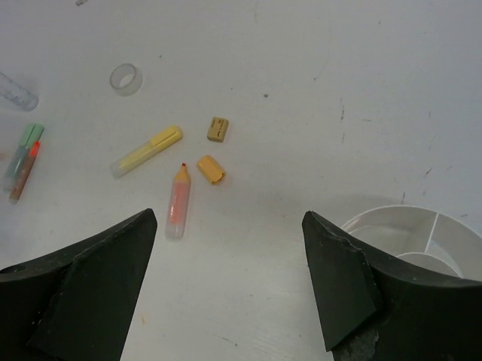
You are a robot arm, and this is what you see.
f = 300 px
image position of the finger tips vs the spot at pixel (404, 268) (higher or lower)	higher
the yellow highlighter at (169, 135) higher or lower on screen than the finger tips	higher
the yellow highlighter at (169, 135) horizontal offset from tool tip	9.8 cm left
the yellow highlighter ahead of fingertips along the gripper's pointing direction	24.1 cm
